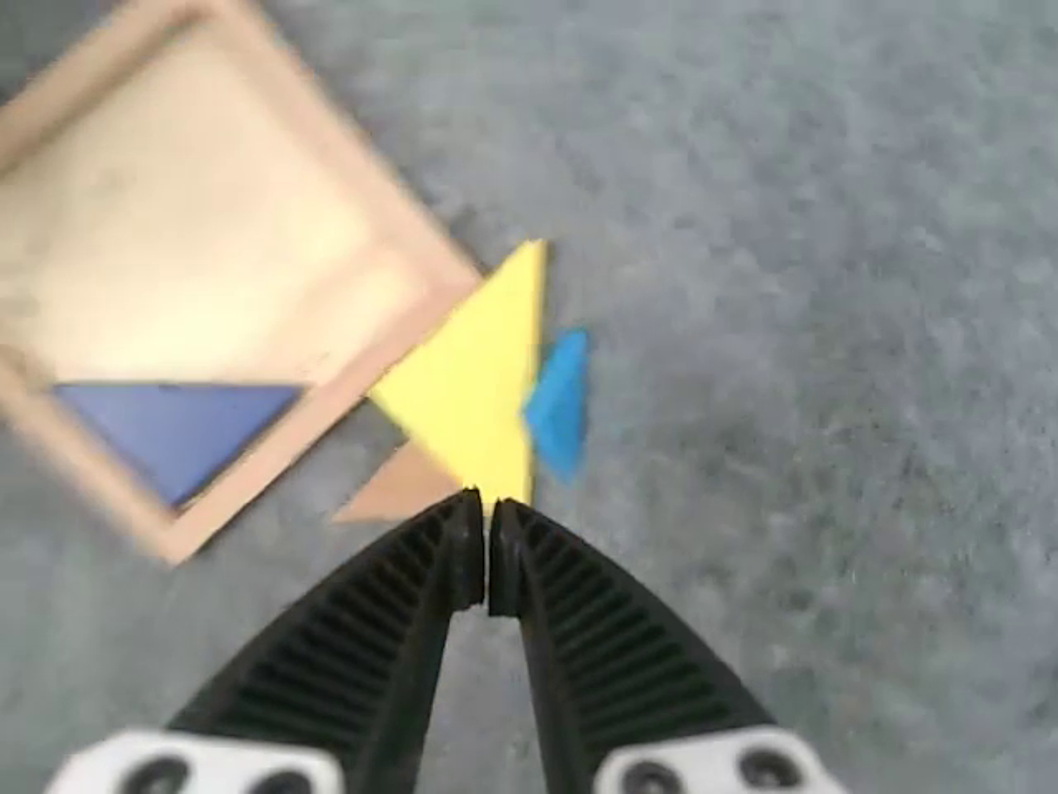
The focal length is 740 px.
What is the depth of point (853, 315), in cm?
25.9
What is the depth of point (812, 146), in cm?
25.2
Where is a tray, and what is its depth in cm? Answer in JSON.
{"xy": [356, 149], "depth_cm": 21.7}
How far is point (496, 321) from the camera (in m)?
0.228
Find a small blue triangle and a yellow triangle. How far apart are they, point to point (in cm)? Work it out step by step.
Small blue triangle: at (562, 406), depth ≈ 22.9 cm
Yellow triangle: at (481, 389), depth ≈ 22.9 cm
Offset in the image plane ≈ 2.5 cm
Depth offset = 22.9 - 22.9 = 0.0 cm
Straight-line distance = √(offset in the image plane² + depth offset²) = √(2.5² + 0.0²) = 2.5 cm
